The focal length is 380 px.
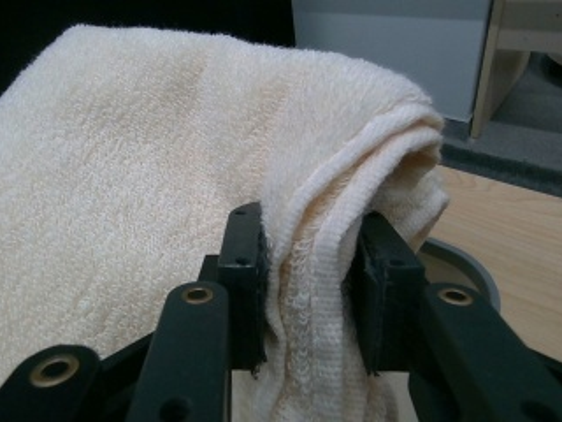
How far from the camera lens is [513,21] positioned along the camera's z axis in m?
1.084

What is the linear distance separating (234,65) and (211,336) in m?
0.067

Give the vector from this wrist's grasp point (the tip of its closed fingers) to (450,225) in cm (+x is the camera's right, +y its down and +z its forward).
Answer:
(14.9, 0.7, 23.9)

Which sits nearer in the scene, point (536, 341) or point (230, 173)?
point (230, 173)

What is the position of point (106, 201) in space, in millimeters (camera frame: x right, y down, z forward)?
(-46, -3, 99)

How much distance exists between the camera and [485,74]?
1.214 meters

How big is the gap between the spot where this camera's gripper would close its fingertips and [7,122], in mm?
96

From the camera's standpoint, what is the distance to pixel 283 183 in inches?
3.20

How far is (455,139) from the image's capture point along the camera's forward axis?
1387mm

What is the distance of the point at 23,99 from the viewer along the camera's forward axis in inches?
4.63

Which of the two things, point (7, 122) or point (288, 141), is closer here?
point (288, 141)

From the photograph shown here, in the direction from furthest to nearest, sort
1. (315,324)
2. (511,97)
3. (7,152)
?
(511,97)
(7,152)
(315,324)

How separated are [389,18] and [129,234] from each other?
1.342m

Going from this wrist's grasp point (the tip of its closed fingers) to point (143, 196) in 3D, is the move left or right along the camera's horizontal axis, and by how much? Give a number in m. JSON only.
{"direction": "left", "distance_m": 0.041}

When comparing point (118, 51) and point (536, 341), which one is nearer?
point (118, 51)

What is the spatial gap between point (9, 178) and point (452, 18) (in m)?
1.322

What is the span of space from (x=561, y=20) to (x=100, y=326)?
1.338 meters

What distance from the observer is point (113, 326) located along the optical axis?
84mm

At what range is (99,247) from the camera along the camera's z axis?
0.093 m

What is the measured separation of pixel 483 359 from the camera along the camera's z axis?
56 millimetres

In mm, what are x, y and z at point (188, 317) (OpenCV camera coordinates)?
(-15, 17, 62)

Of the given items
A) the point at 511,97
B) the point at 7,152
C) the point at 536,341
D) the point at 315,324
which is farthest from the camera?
the point at 511,97

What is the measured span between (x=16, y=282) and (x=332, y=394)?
8.0 cm

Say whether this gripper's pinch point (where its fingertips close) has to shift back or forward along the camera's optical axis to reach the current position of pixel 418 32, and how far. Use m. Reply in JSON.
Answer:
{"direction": "forward", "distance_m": 1.102}

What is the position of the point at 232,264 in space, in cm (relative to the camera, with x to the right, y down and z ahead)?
(-0.9, 1.0, 7.2)

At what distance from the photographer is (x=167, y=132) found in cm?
10.2

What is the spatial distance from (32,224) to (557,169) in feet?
4.664
